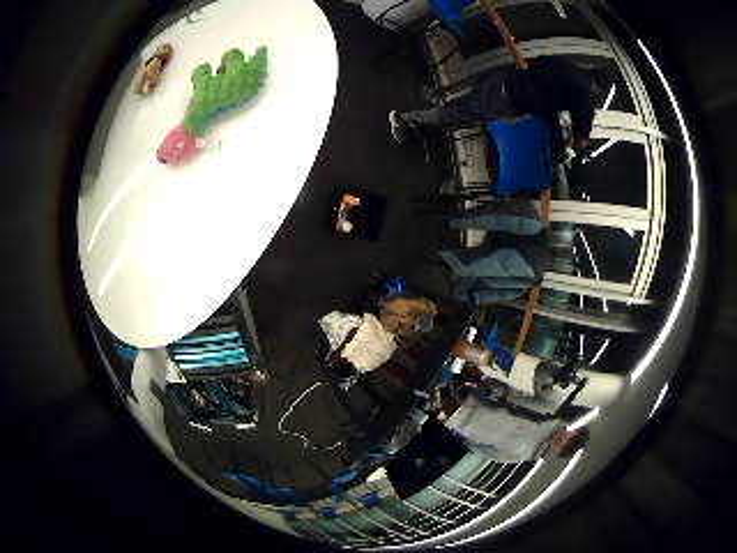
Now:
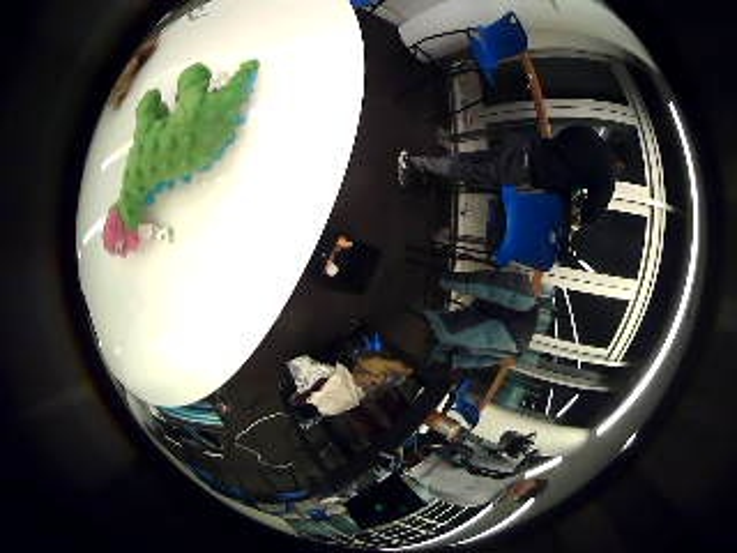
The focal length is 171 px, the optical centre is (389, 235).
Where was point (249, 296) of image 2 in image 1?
[278, 180]
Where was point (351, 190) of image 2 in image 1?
[349, 155]
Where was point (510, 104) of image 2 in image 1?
[486, 53]
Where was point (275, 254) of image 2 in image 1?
[295, 150]
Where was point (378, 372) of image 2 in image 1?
[404, 312]
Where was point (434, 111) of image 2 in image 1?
[415, 72]
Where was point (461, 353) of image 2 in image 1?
[482, 290]
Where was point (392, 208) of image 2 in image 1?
[392, 164]
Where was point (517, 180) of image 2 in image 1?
[499, 111]
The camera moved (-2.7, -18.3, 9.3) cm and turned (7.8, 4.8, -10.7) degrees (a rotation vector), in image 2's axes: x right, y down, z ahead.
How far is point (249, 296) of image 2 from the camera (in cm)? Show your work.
In image 1: (278, 180)
Lens distortion: too large to triangulate
Depth ≈ 17.6 cm
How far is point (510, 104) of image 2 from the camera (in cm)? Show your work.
In image 1: (486, 53)
Lens distortion: too large to triangulate
Depth ≈ 148.5 cm
